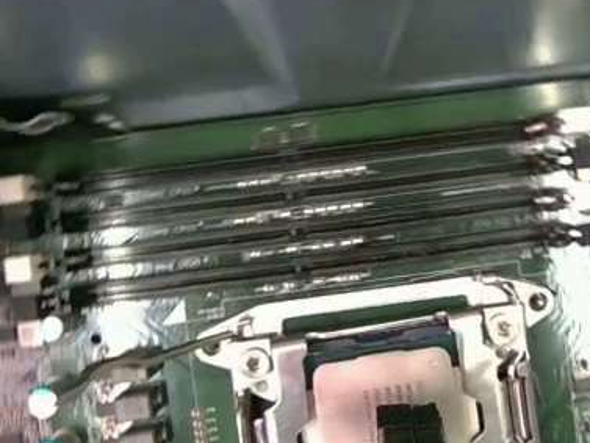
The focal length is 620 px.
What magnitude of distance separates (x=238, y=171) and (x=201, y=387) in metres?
0.062

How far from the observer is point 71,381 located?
0.605 feet

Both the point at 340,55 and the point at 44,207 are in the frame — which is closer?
the point at 340,55

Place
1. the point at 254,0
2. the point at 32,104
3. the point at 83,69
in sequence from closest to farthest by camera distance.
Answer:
the point at 254,0
the point at 83,69
the point at 32,104

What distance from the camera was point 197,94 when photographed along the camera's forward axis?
0.159 m

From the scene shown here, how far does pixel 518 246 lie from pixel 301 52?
9.1 centimetres

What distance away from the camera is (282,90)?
0.160m

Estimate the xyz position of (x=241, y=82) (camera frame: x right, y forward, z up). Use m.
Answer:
(-0.012, 0.148, 0.033)

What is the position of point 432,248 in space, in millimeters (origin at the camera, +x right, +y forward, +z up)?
(39, 175, -8)

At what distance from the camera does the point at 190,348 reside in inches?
7.25

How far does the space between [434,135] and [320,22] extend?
0.256 feet

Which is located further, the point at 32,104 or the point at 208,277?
the point at 208,277

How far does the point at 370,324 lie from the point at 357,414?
2.4cm

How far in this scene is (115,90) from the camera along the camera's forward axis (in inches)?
5.74

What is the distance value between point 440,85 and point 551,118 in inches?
1.26

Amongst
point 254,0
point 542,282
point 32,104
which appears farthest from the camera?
point 542,282

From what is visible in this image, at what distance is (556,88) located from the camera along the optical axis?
0.563ft

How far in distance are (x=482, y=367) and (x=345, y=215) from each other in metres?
0.057

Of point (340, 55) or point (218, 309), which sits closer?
point (340, 55)

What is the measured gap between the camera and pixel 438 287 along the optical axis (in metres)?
0.174

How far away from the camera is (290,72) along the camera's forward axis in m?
0.140

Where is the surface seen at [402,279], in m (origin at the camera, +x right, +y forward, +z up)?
(0.031, 0.175, -0.016)

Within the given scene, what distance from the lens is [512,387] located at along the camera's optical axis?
6.70 inches
